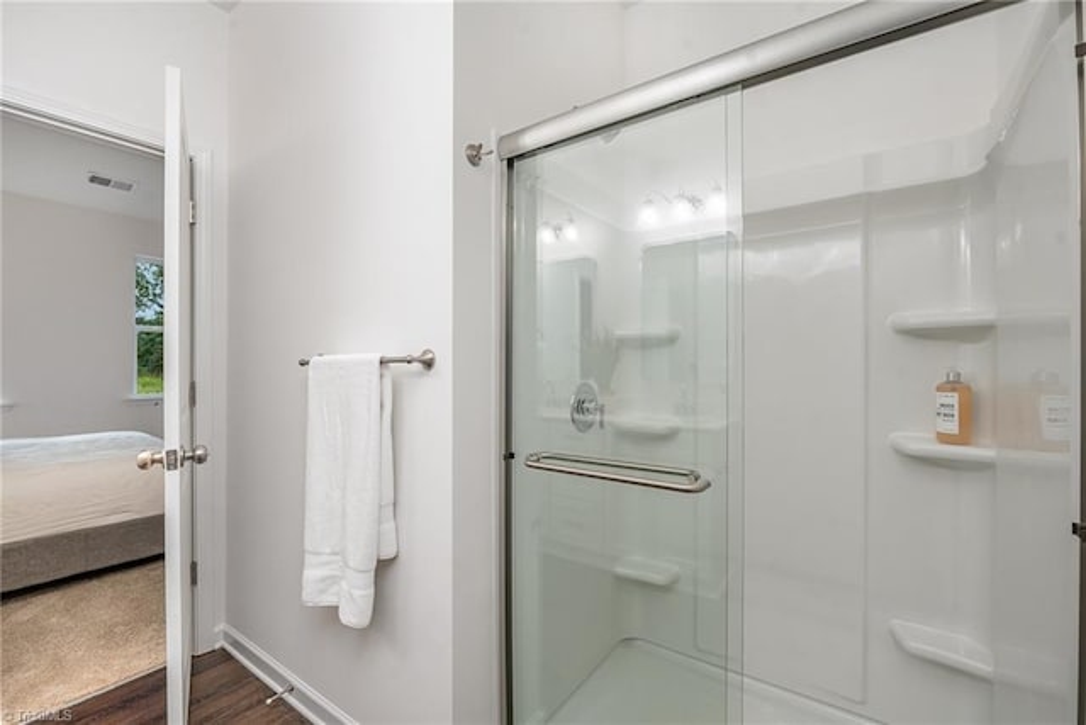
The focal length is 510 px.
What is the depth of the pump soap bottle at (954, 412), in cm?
139.6
